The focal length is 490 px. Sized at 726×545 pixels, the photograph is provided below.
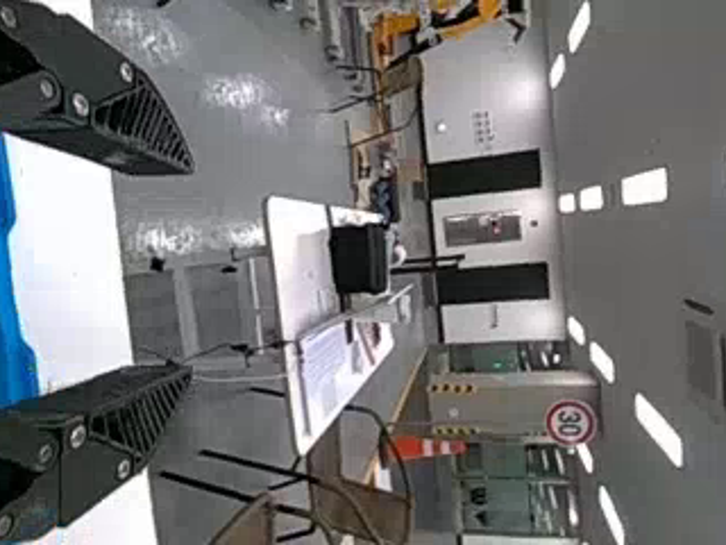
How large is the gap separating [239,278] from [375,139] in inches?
130.48

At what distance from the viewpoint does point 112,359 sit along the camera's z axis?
509 mm

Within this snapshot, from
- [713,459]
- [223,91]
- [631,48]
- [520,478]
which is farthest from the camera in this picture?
[520,478]

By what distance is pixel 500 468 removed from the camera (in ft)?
32.337

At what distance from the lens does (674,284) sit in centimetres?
424.6

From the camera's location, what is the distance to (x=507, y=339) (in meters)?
9.039

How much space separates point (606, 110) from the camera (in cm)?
585.4

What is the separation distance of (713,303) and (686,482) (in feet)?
6.070

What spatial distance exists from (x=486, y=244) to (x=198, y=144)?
7423mm

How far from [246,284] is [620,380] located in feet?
18.136

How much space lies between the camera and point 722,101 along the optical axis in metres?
3.194

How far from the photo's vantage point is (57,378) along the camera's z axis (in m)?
0.443

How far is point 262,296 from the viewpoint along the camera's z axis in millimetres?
2477

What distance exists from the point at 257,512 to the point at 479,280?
7989 millimetres

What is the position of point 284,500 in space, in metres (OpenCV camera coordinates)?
(-0.414, 1.208, 2.585)

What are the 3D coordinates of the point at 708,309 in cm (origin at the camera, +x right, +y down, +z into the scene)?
(254.4, 27.6, 361.2)

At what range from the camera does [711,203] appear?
136.85 inches

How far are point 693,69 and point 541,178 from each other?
5.126 m

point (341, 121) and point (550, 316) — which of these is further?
point (550, 316)

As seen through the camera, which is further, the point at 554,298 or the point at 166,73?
the point at 554,298

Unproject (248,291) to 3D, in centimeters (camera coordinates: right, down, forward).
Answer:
(-55.7, 9.4, 238.6)

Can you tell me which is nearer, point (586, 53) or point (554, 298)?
point (586, 53)

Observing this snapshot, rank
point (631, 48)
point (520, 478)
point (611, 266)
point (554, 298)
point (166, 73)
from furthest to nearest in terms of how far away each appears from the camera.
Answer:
point (520, 478) → point (554, 298) → point (611, 266) → point (631, 48) → point (166, 73)
